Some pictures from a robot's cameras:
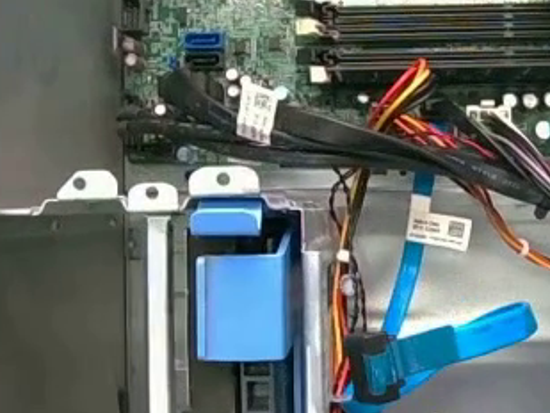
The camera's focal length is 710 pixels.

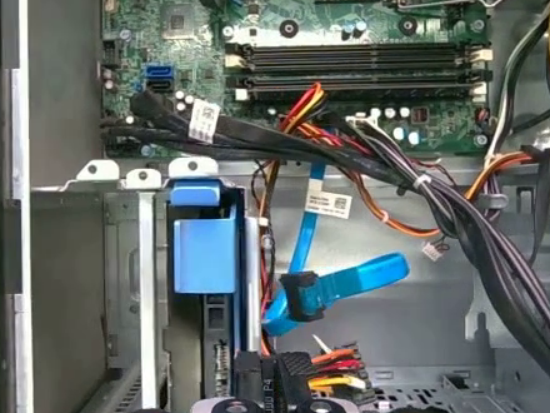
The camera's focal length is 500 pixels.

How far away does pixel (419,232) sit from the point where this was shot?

31.5 centimeters

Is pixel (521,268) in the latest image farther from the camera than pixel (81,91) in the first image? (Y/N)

N

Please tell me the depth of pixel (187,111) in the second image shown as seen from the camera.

30.8 centimeters

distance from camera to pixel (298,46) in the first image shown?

31.7 centimeters

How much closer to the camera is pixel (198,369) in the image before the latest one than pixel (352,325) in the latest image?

15.4 centimeters

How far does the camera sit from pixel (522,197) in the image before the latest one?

25.1 centimeters

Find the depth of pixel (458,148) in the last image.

32.0 centimeters

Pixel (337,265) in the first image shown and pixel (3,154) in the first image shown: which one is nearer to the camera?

pixel (3,154) in the first image shown

